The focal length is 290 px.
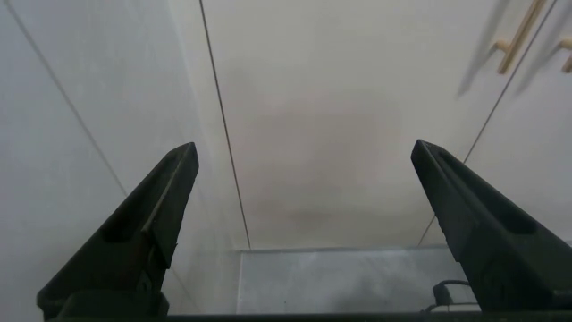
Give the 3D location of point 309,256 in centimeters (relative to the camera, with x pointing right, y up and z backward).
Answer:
(6.6, -24.9, -78.3)

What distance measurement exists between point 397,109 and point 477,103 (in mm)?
106

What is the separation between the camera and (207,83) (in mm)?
396

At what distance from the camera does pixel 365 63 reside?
0.362 meters

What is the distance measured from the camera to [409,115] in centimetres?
41.5

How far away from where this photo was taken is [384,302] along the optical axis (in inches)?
27.64

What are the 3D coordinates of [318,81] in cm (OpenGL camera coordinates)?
(4.4, 10.7, -38.3)

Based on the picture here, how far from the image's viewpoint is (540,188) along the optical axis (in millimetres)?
499

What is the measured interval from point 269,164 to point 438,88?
0.276m

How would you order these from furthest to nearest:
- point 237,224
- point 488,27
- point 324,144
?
point 237,224 → point 324,144 → point 488,27

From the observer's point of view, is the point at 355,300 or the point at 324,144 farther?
the point at 355,300

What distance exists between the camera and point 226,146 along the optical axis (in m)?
0.473

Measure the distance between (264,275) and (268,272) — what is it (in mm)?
13

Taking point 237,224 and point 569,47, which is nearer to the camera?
point 569,47

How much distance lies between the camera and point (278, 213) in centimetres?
60.3

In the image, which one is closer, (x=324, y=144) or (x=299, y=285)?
(x=324, y=144)

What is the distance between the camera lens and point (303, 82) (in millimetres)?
385

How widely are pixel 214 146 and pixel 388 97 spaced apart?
0.275 meters

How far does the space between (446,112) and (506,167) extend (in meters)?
0.164

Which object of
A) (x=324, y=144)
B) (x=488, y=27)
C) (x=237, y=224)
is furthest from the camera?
(x=237, y=224)

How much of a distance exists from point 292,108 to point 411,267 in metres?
0.587

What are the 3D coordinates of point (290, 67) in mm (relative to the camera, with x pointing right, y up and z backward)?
(7, 122, -370)

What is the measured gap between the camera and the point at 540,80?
356 mm
